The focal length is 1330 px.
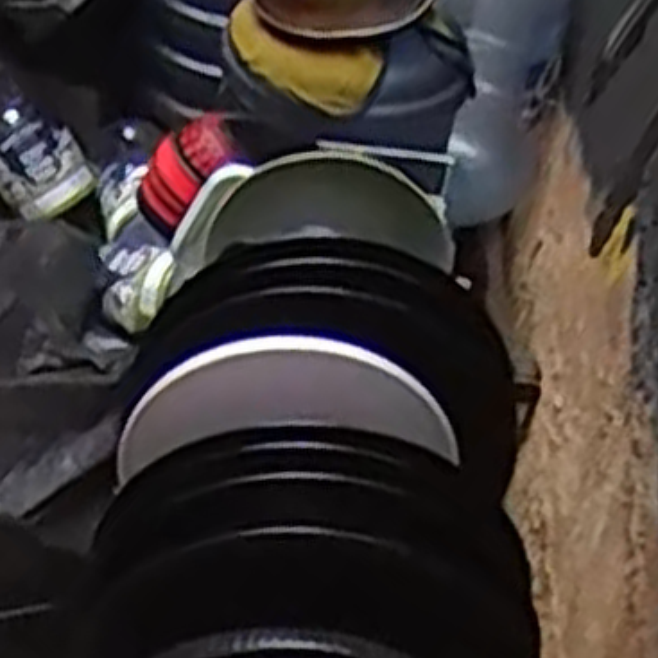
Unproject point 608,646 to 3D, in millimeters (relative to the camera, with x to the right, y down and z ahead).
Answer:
(229, 261, 1109)

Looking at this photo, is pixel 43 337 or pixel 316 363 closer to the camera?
pixel 316 363

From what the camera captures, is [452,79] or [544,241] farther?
[544,241]

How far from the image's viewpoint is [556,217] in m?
1.544

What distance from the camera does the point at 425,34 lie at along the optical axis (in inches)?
52.31

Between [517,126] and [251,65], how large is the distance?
0.440 metres

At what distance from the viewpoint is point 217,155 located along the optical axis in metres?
1.165

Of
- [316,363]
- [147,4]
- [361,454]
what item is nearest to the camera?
[361,454]

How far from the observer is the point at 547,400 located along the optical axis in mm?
1436

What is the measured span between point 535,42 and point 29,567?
2.776ft

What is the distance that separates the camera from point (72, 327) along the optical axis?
4.463 ft

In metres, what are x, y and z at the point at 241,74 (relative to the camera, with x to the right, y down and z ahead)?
(-0.088, -0.254, 1.329)

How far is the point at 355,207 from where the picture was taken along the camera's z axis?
44.14 inches

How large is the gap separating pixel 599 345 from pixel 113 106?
687 mm

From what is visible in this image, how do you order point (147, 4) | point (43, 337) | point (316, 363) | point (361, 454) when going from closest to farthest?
point (361, 454) → point (316, 363) → point (43, 337) → point (147, 4)

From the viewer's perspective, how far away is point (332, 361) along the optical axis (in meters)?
0.869

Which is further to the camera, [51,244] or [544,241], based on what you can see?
[544,241]

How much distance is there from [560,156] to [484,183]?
0.538 feet

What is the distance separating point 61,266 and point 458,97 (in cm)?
43.8

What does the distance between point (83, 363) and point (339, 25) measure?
0.415m

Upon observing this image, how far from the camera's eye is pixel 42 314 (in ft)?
4.374

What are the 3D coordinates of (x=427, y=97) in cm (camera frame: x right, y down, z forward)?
(9.8, -23.1, 134.7)

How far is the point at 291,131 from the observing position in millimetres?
1314
